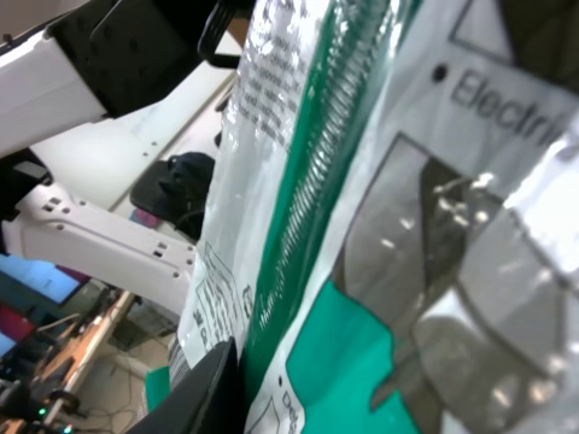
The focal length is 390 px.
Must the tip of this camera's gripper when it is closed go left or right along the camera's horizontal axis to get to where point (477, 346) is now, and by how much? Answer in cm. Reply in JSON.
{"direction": "right", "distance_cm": 2.4}

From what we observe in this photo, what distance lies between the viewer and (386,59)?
0.069m

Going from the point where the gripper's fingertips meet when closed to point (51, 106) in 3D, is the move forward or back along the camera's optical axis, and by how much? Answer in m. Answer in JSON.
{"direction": "forward", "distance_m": 0.146}

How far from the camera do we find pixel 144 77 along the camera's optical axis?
21.4 centimetres

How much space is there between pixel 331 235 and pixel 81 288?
1.756m

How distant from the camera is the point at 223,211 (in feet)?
0.369

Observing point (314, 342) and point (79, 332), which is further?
point (79, 332)

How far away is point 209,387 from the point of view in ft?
0.229

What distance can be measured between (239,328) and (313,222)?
0.035 metres

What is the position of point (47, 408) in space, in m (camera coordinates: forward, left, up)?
(1.179, 0.724, -0.573)

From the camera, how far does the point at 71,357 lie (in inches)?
56.53

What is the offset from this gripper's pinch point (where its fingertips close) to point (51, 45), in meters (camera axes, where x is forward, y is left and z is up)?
(0.117, 0.131, 0.127)

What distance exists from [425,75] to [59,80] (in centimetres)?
23.0

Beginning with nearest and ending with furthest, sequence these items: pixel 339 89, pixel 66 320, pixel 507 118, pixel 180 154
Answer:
pixel 507 118 < pixel 339 89 < pixel 66 320 < pixel 180 154

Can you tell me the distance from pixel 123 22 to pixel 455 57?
190mm

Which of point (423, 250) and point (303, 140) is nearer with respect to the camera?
point (423, 250)

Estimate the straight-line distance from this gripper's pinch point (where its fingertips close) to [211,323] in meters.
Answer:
0.030

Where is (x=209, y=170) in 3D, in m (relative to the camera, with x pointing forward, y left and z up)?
(2.701, 0.549, 0.319)

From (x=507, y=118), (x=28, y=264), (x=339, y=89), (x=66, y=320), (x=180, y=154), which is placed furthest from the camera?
(x=180, y=154)

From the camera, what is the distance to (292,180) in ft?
0.280

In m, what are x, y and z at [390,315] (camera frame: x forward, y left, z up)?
(0.066, -0.017, -0.017)

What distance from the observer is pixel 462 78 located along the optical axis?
6.1cm

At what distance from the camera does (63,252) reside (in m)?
0.351

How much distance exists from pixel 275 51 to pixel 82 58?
0.547ft

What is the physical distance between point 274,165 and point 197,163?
2.736 m

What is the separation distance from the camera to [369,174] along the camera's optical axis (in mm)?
71
